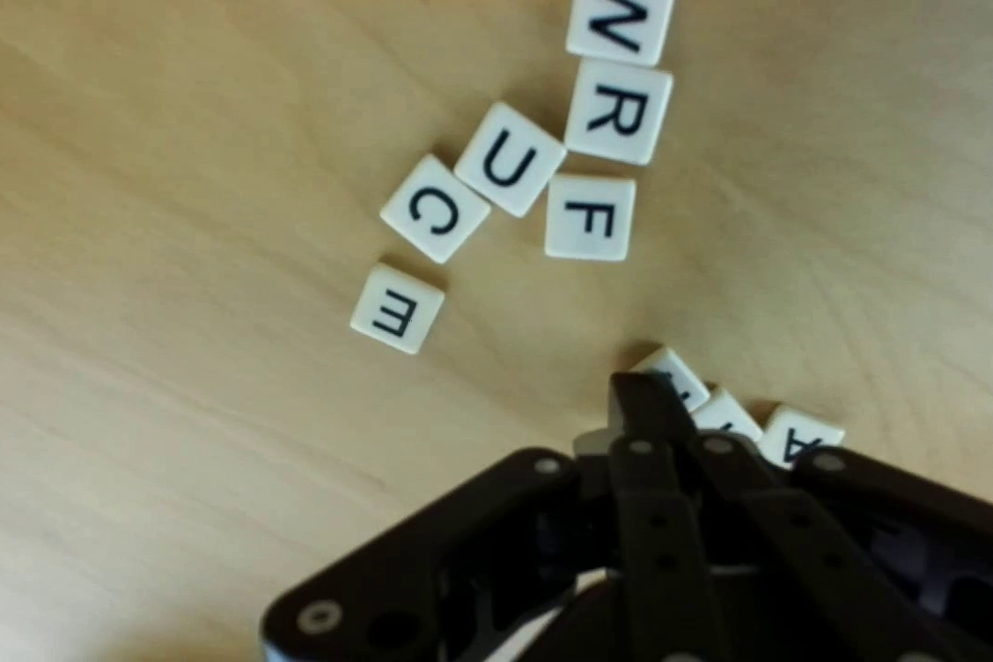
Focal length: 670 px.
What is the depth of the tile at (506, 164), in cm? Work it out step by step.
Real span ≈ 1.9 cm
Edges: (485, 196), (534, 123)
Span in the image = √((534 − 485)² + (196 − 123)²) = 88 px
Depth = focal length × real span ÷ span in the image = 670 × 1.9 ÷ 88 = 14.5 cm
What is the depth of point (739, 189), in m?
0.149
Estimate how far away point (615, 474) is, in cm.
11.9
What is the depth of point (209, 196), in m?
0.157
